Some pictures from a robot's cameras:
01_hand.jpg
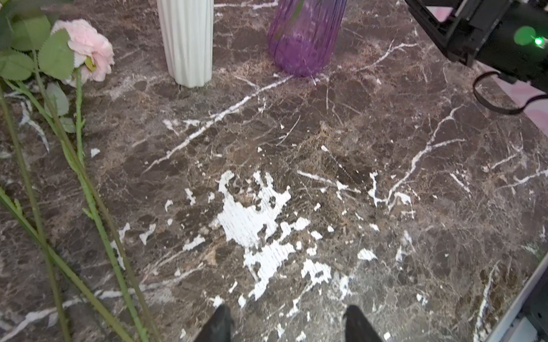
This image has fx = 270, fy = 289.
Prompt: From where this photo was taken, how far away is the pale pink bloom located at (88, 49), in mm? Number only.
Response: 319

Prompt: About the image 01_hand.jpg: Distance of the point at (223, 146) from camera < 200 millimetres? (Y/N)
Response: N

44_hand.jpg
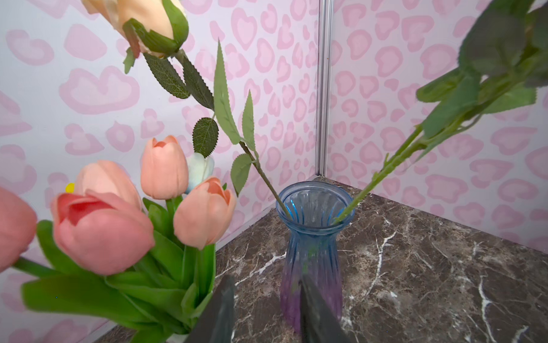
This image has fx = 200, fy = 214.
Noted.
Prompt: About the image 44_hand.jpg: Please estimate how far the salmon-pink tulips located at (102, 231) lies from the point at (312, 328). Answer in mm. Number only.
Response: 93

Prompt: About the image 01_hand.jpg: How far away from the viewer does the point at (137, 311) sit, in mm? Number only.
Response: 259

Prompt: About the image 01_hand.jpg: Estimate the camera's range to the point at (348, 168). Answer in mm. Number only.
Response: 378

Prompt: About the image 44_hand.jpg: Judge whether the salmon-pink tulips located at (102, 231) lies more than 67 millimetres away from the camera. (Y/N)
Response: Y

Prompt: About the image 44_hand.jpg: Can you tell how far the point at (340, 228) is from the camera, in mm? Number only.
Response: 235

